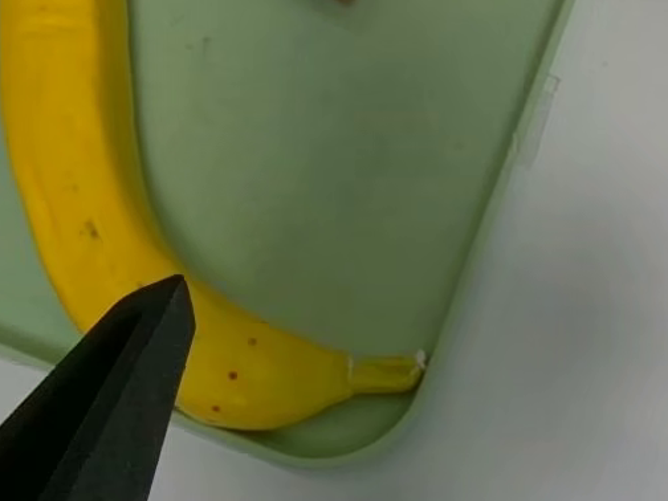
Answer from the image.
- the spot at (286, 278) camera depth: 269 millimeters
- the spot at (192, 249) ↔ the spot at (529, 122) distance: 112 millimeters
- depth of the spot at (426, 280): 261 millimeters
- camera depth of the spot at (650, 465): 236 millimeters
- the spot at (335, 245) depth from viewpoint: 268 millimeters
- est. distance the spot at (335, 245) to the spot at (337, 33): 69 millimeters
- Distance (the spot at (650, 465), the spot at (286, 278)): 122 millimeters
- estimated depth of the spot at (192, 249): 277 millimeters
